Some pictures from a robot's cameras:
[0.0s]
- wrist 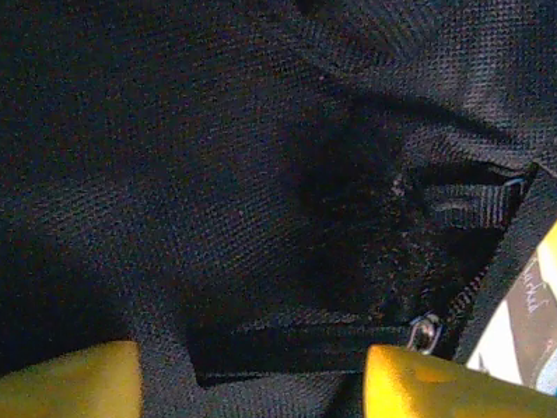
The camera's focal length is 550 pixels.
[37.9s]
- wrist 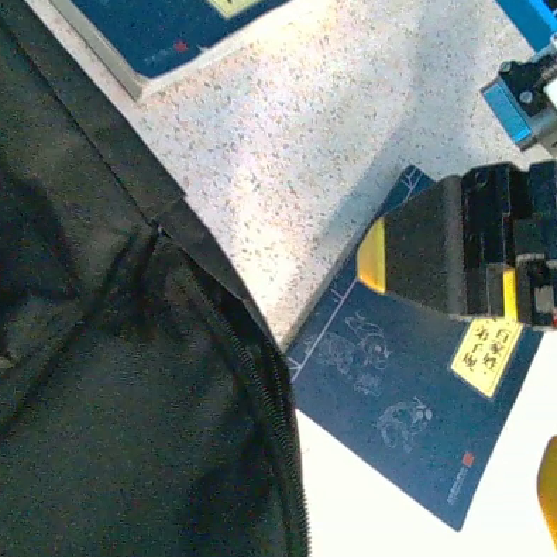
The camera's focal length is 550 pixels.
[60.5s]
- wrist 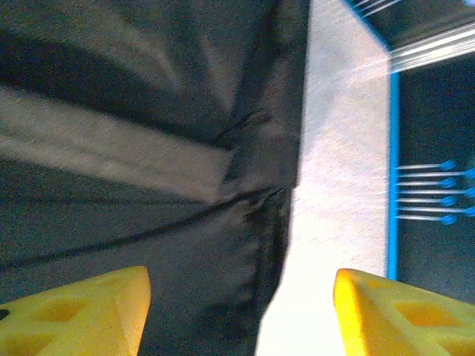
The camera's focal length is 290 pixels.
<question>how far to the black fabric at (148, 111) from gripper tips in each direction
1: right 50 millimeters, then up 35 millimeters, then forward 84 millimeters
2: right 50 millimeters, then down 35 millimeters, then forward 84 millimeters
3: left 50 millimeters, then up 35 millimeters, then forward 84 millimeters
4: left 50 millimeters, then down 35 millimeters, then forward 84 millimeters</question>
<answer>3</answer>
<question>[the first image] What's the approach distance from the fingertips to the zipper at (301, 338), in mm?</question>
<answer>8 millimeters</answer>
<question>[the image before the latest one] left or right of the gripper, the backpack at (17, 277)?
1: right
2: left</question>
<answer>2</answer>
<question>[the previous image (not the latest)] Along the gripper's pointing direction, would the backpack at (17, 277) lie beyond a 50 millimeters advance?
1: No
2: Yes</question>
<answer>2</answer>
